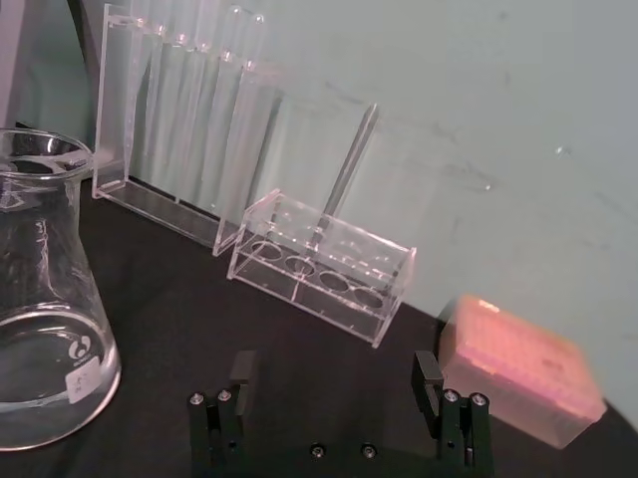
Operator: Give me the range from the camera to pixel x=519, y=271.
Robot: Roughly 0.382m.
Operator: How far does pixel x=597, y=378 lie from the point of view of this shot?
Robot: I'd estimate 0.400m.
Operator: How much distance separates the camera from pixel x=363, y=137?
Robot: Its depth is about 0.379m.
